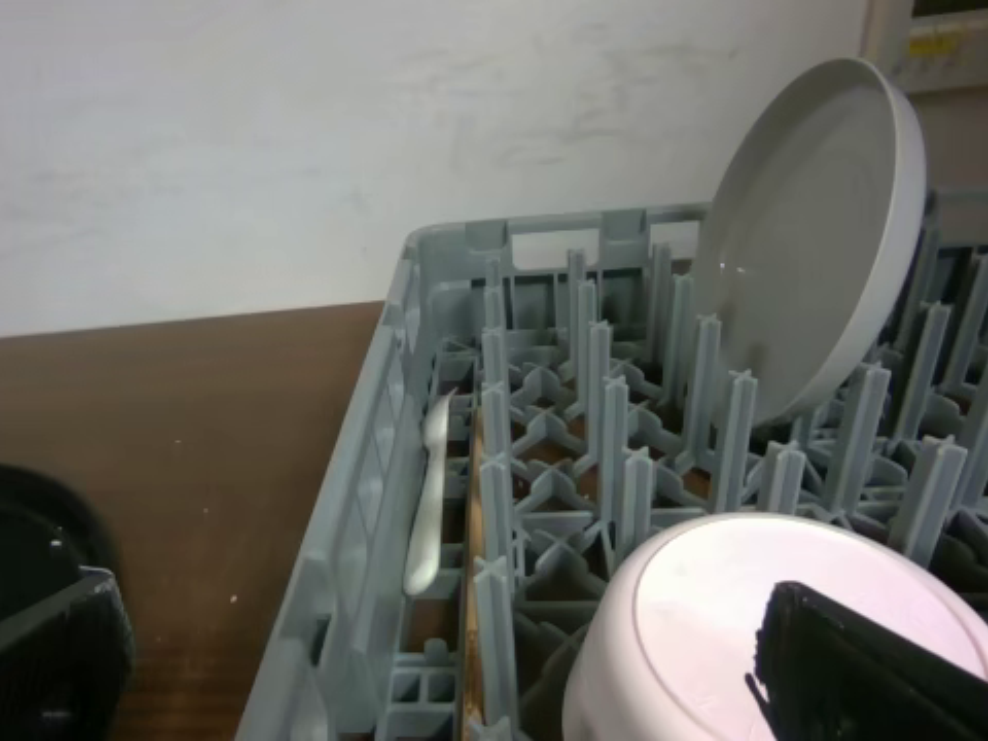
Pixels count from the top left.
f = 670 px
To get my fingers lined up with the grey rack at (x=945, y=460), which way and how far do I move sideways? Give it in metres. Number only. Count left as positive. -0.175
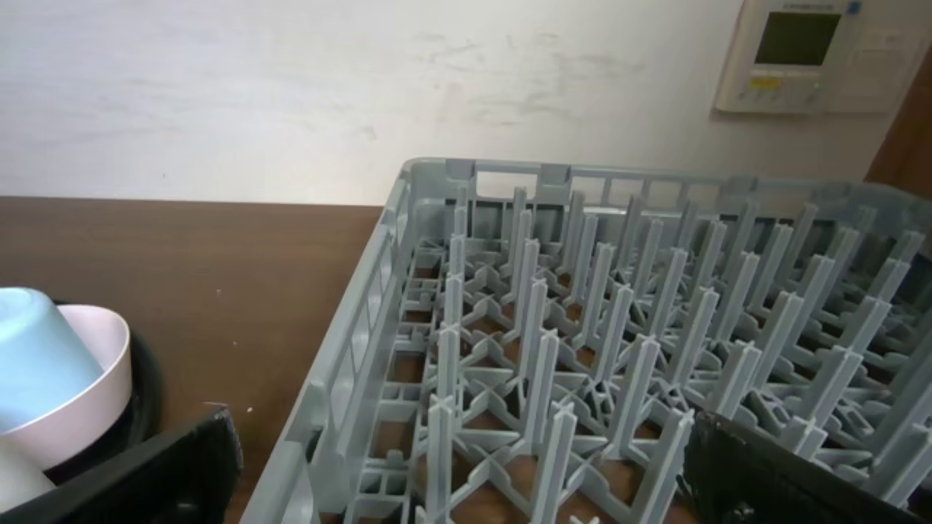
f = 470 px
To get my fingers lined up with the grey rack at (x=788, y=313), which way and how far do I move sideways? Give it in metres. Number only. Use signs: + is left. -0.219
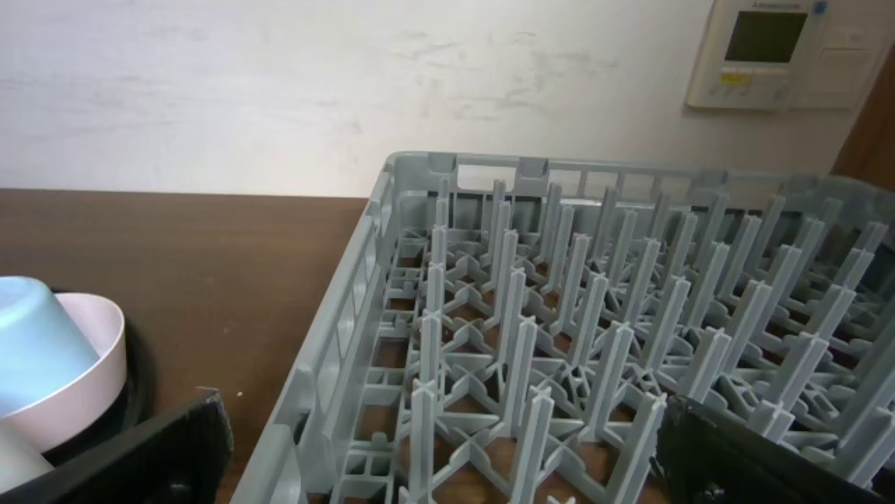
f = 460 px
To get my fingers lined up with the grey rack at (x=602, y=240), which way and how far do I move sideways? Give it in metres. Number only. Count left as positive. -0.159
